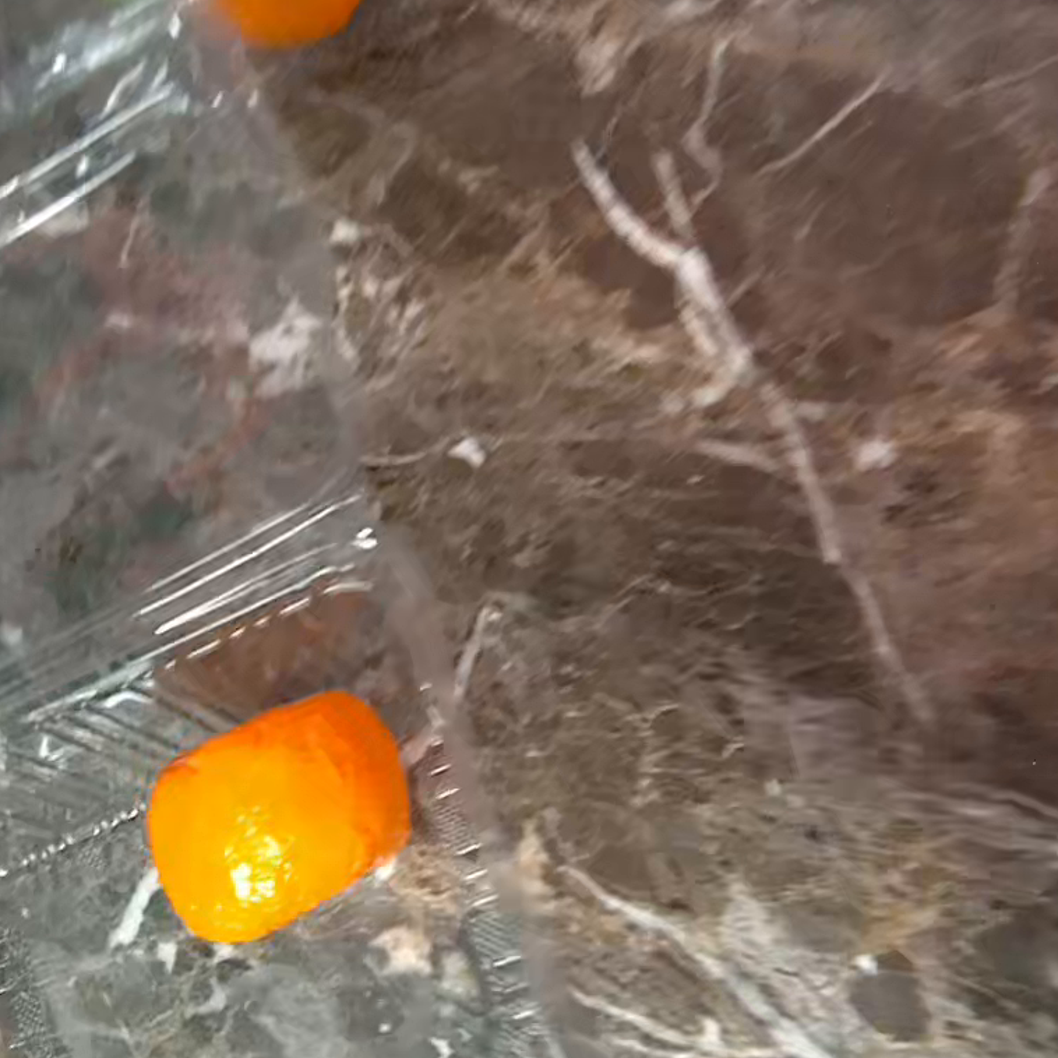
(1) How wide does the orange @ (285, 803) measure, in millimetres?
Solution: In reality, the orange @ (285, 803) is 39 millimetres wide.
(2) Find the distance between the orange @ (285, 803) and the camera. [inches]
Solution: In camera coordinates, the orange @ (285, 803) has a depth of 7.7 inches.
